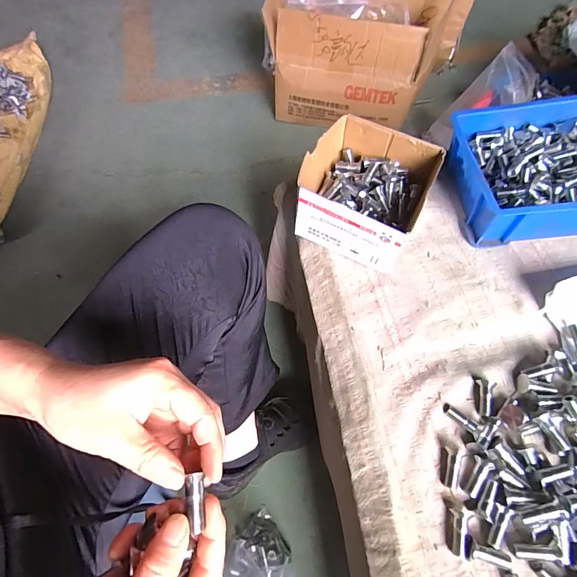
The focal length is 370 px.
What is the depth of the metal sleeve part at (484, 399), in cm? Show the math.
Opposite edges: (482, 378), (483, 417)
Physical size ≈ 4.0 cm
Apparent size = √((483 - 482)² + (417 - 378)²) = 39 px
Depth = focal length · physical size / apparent size = 370 · 4.0 / 39 = 37.9 cm
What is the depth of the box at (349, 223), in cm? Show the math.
Opposite edges: (387, 127), (333, 252)
Physical size ≈ 16.9 cm
Apparent size = √((387 - 333)² + (252 - 127)²) = 136 px
Depth = focal length · physical size / apparent size = 370 · 16.9 / 136 = 46.0 cm
